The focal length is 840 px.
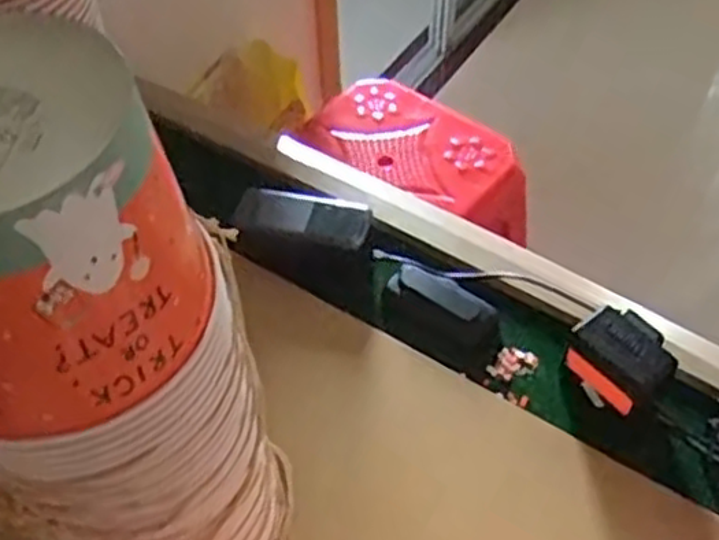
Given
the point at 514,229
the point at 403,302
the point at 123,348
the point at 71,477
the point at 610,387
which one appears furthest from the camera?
the point at 514,229

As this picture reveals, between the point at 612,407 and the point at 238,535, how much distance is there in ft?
1.047

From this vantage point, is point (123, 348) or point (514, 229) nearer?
point (123, 348)

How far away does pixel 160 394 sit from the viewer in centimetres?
40.9

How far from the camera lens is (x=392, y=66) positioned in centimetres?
224.5

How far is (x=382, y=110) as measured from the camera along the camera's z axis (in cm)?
120.4

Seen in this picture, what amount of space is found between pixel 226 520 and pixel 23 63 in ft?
0.999

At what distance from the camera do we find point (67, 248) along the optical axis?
0.322 m

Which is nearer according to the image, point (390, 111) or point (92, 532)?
point (92, 532)

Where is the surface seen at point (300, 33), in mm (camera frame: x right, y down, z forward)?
(-107, -426, 1509)

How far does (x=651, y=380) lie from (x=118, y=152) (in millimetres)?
487

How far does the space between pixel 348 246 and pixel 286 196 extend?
0.083m

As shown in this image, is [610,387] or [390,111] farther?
[390,111]

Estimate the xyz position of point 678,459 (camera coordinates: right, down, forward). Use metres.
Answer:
(0.248, 0.148, 0.653)

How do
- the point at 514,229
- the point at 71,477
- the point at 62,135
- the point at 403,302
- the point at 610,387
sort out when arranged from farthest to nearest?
the point at 514,229 > the point at 403,302 > the point at 610,387 > the point at 71,477 > the point at 62,135

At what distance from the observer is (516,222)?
1.104m

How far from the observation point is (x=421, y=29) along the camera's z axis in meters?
2.248

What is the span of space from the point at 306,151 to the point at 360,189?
0.089m

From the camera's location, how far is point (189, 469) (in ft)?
1.505

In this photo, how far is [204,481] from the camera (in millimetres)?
482

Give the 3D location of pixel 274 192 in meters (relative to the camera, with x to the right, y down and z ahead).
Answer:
(-0.083, -0.075, 0.814)

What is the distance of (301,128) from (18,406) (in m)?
0.845

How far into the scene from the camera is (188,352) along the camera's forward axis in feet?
1.361
